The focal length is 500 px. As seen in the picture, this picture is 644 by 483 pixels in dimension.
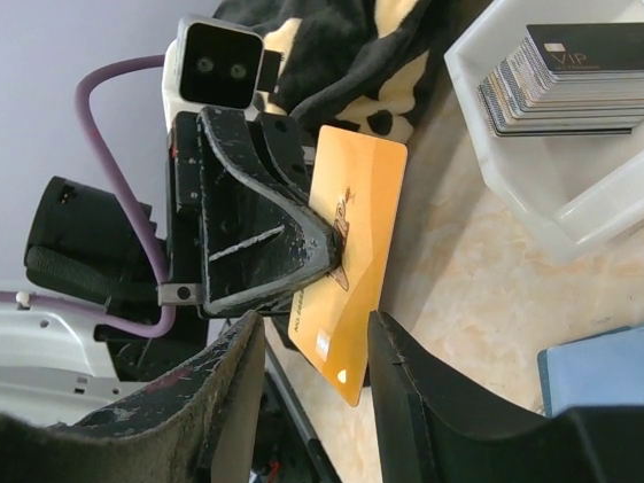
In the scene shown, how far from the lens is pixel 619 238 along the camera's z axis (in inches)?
11.38

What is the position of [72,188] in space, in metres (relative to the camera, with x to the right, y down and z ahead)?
(-0.141, -0.030, 0.284)

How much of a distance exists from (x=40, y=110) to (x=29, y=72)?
0.151 feet

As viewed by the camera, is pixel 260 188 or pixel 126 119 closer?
pixel 260 188

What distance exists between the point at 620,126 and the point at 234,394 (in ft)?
1.006

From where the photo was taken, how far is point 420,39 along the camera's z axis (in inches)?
17.83

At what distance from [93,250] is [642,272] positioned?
0.310m

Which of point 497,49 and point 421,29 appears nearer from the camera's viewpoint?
point 497,49

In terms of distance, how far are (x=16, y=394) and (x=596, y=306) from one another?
1.420 ft

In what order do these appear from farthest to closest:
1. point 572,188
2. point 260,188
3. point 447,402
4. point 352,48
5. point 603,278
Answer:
point 352,48
point 572,188
point 603,278
point 260,188
point 447,402

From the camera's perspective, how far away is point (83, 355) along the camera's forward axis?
1.130ft

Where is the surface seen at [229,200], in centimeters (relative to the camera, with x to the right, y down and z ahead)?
(-4.3, -1.9, 23.5)

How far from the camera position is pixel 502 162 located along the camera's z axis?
0.292m

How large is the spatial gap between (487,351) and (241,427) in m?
0.279

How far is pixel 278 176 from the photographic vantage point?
22.4 centimetres

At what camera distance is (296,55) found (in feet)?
1.375

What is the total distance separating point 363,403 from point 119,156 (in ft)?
1.583

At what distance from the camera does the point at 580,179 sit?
0.326 meters

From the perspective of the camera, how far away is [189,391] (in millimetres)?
85

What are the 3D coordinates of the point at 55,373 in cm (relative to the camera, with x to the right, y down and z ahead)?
(-22.2, 11.0, 41.4)

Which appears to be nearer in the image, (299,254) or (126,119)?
(299,254)

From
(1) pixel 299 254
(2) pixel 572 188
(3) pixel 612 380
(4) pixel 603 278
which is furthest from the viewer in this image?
(2) pixel 572 188

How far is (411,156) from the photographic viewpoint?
1.695ft
